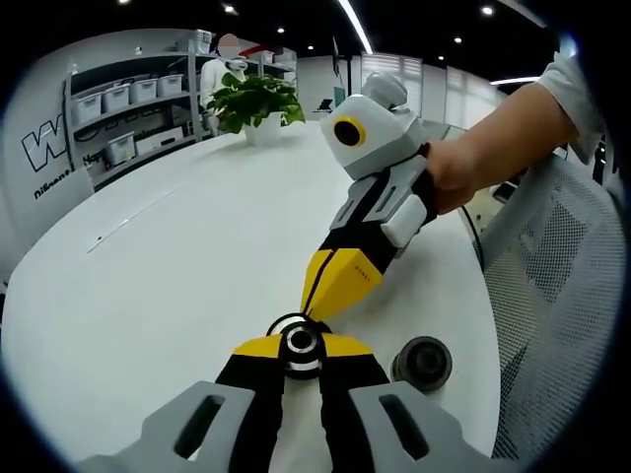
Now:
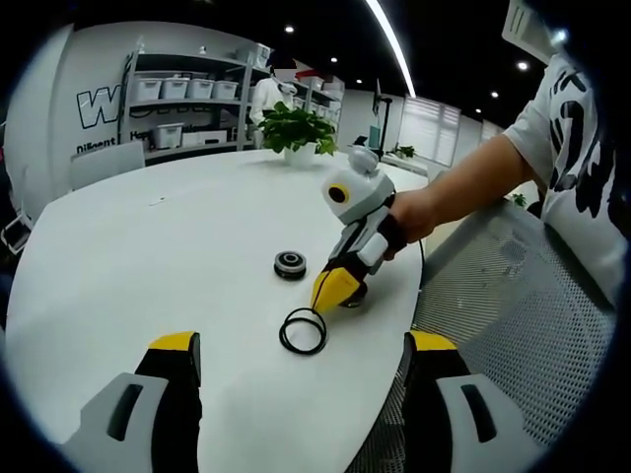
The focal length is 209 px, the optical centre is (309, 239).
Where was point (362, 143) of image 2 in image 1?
[327, 106]
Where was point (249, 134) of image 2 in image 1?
[206, 123]
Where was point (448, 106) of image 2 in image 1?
[407, 58]
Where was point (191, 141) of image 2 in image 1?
[147, 147]
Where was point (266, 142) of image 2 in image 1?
[221, 124]
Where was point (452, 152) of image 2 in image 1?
[419, 104]
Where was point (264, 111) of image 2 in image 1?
[215, 93]
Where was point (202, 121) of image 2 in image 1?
[154, 124]
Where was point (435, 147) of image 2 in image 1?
hidden
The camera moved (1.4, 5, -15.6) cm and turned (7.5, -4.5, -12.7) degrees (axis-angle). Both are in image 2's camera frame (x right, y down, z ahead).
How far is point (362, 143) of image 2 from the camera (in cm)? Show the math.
In image 1: (327, 106)
Lens distortion: too large to triangulate
Depth ≈ 210.8 cm
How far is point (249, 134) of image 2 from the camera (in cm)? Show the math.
In image 1: (206, 123)
Lens distortion: too large to triangulate
Depth ≈ 257.6 cm
